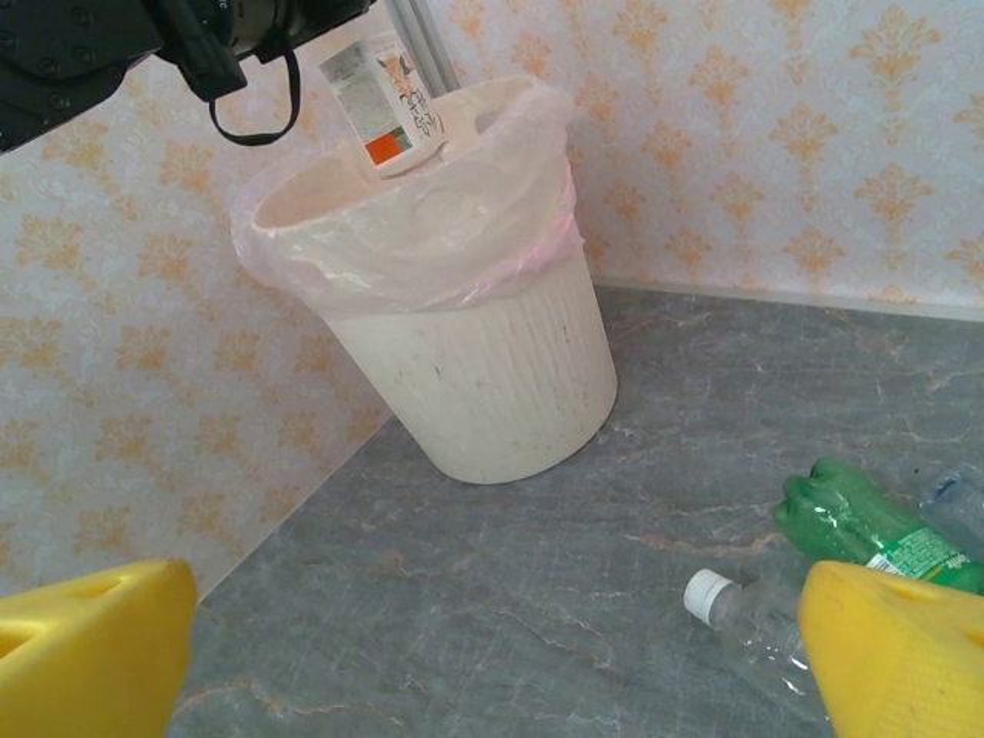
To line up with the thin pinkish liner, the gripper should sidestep left.
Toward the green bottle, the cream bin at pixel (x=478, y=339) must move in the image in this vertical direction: down.
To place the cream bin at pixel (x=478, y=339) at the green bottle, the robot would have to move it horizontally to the right in the image.
